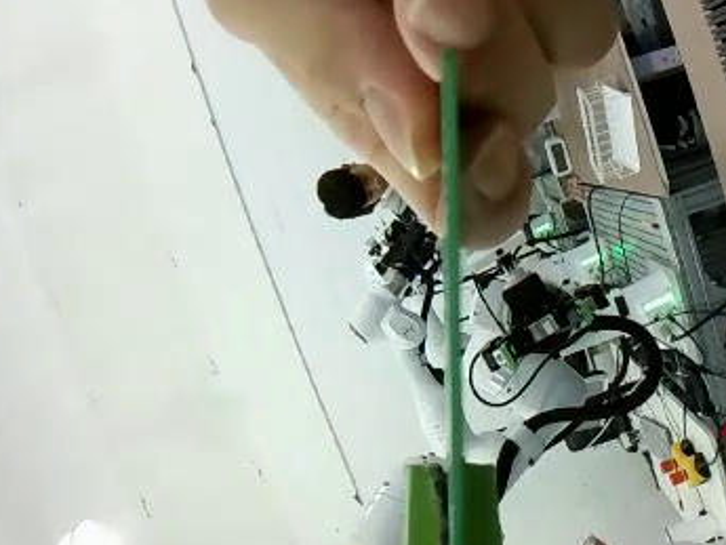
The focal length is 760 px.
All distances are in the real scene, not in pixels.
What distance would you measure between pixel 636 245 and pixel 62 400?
4.46 metres

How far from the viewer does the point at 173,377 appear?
5328 millimetres

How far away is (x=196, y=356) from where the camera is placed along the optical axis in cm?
533.9

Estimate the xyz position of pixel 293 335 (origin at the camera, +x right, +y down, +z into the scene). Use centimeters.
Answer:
(-50.1, 45.0, 541.7)

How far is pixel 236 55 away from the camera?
518.4 centimetres

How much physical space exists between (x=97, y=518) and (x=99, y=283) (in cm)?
178.1

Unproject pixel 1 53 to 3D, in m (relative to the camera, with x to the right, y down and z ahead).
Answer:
(-2.652, -1.596, 4.951)

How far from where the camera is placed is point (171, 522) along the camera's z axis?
5.40 metres

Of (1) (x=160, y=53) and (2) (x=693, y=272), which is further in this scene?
(1) (x=160, y=53)

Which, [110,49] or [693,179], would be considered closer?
[693,179]

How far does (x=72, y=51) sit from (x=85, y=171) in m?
0.88

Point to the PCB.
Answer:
[451,232]

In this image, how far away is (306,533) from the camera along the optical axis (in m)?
5.55

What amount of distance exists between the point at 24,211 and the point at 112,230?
0.69 metres

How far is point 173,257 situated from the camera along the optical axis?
5.26 meters

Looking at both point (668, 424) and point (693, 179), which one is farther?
point (668, 424)

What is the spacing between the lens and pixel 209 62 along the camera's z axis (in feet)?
16.93

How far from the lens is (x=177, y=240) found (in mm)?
5254
